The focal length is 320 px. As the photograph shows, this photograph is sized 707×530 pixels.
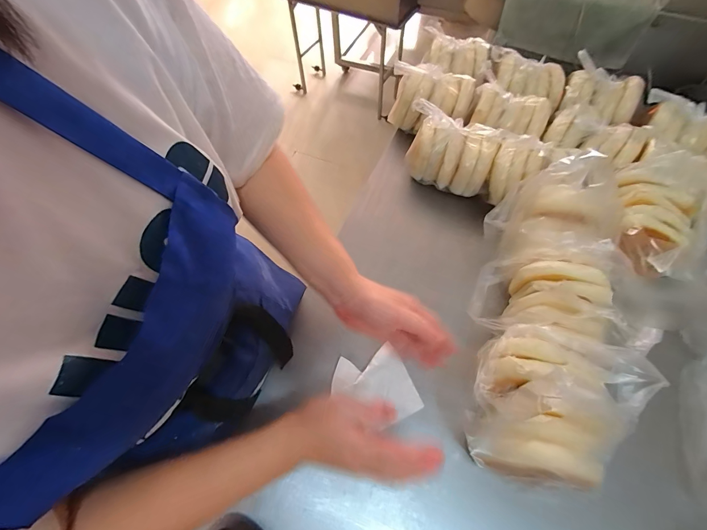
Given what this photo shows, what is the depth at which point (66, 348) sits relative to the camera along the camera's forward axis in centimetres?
17.1

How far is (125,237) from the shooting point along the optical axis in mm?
188

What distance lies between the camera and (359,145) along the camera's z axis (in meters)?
1.989

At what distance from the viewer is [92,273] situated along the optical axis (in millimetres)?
177

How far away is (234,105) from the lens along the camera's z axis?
295 mm

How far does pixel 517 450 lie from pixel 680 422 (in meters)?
0.304

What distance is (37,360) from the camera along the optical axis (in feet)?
0.526

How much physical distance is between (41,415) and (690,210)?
83.6 centimetres

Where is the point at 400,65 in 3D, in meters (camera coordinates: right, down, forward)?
(0.103, -0.438, 0.711)

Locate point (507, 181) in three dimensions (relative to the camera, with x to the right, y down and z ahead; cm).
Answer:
(29.0, -15.7, 60.8)

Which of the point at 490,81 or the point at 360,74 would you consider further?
the point at 360,74

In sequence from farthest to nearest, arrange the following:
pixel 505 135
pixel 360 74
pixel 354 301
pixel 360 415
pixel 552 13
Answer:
pixel 360 74
pixel 552 13
pixel 505 135
pixel 354 301
pixel 360 415

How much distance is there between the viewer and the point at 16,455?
0.153m

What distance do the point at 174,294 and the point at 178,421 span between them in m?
0.239

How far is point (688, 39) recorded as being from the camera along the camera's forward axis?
73.5 centimetres

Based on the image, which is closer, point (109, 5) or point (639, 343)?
point (109, 5)

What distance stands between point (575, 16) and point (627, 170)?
499mm

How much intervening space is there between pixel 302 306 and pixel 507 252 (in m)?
0.361

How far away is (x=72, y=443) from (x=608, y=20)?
3.872 feet

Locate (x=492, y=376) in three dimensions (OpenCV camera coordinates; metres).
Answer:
(0.183, 0.146, 0.427)

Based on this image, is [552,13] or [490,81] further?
[552,13]

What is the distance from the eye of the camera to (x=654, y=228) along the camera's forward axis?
518 mm

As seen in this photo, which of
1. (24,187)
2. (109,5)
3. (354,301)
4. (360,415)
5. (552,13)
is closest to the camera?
(24,187)
